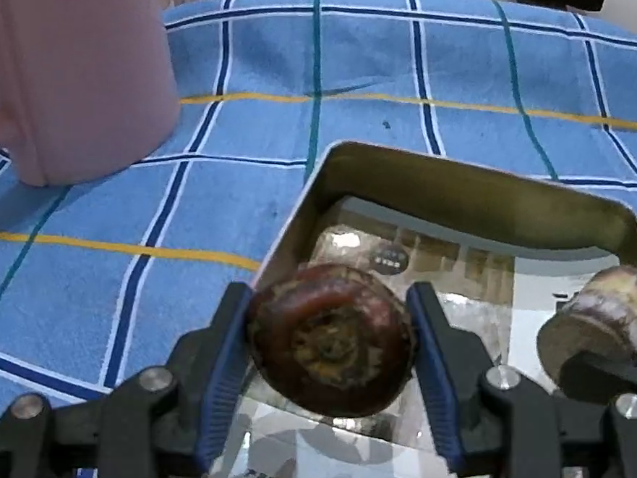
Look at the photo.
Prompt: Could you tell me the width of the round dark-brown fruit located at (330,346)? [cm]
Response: 3.8cm

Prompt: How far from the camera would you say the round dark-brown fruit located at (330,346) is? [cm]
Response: 9.6cm

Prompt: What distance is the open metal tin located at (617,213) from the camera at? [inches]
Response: 6.7in

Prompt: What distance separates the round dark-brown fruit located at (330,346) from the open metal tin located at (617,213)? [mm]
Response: 152mm

